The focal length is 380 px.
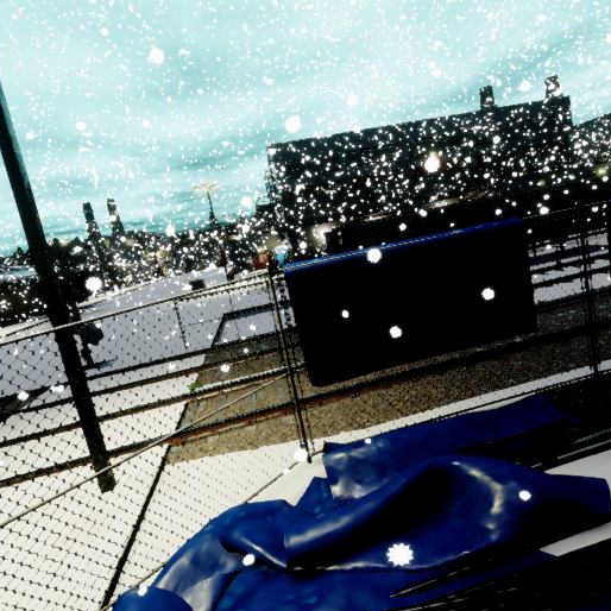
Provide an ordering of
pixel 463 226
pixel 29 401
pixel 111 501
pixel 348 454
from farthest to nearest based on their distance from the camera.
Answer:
pixel 463 226, pixel 29 401, pixel 111 501, pixel 348 454

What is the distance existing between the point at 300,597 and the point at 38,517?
4646 mm

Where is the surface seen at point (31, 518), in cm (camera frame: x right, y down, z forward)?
(-419, 325, 612)

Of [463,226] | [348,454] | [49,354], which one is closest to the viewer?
[348,454]

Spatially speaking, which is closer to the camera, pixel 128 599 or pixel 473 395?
pixel 128 599

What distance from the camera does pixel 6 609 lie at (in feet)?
14.8

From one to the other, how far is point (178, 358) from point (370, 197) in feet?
130

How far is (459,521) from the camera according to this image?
4288 millimetres

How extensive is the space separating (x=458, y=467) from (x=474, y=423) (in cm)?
155

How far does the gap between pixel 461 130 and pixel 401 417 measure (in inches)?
2017

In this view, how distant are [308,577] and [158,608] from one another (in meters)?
1.46

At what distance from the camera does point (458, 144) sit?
157ft

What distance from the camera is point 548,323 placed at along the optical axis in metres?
9.72

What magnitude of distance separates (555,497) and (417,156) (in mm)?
50040

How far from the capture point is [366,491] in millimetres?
5183

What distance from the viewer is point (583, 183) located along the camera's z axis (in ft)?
64.0

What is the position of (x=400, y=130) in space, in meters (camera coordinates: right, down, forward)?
(11.41, -21.18, 44.34)

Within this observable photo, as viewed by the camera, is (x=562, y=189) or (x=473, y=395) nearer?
(x=473, y=395)

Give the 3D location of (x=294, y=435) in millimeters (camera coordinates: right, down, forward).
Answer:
(-196, 2371, 7155)

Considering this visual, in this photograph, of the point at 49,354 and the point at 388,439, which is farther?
the point at 49,354

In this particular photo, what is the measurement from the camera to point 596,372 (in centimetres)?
675

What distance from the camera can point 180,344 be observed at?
16304mm

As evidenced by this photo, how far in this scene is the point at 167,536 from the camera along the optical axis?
17.5ft
